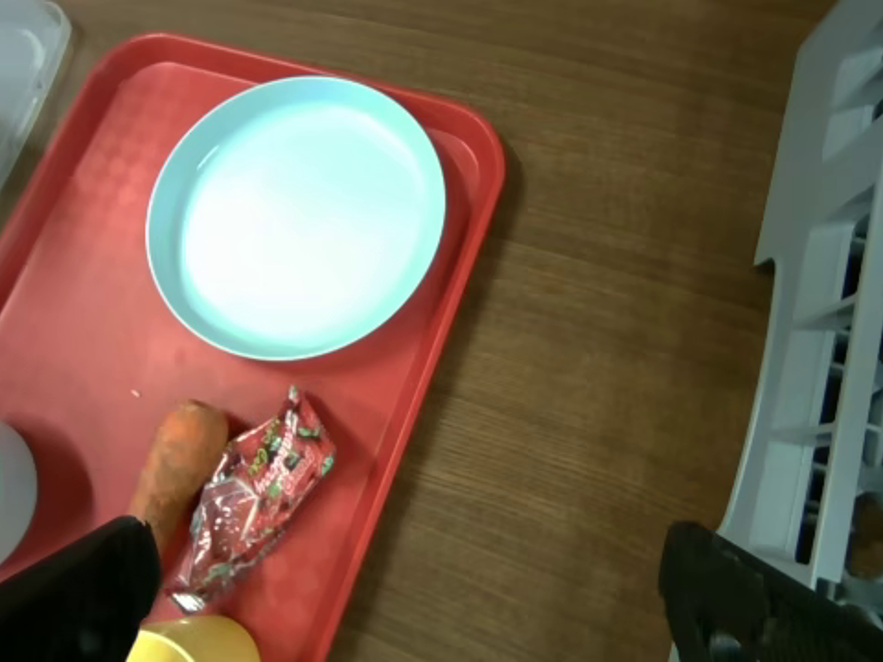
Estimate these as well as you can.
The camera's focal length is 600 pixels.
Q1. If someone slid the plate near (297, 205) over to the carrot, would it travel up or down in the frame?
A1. Down

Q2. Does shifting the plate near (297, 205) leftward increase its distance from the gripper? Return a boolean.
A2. True

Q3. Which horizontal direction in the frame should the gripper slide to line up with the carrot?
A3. Left

